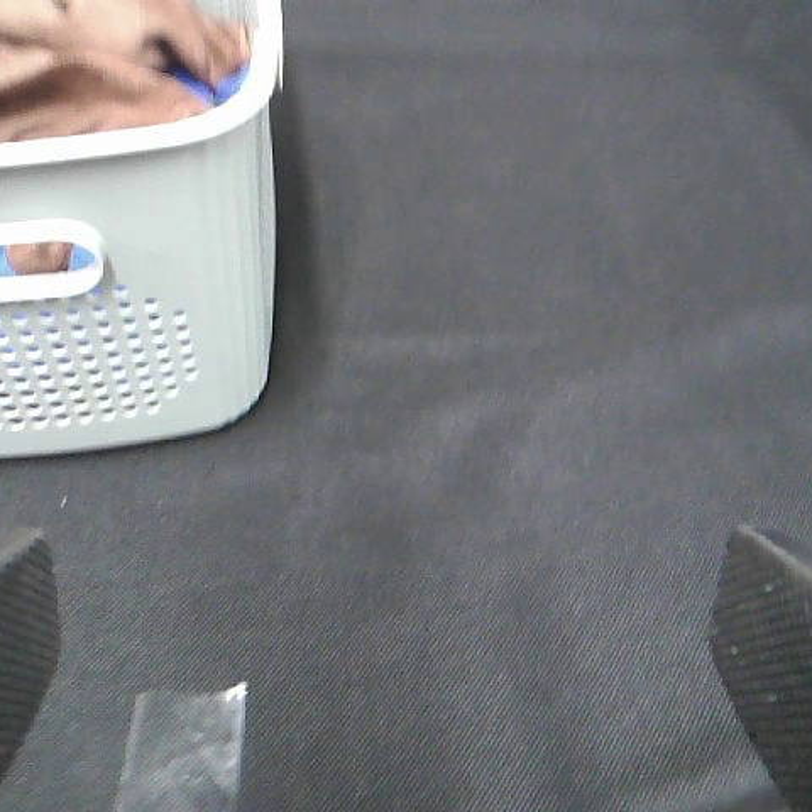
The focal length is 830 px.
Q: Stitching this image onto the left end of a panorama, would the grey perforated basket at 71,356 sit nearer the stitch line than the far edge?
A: No.
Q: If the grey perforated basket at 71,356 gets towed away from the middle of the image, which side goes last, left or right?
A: Right.
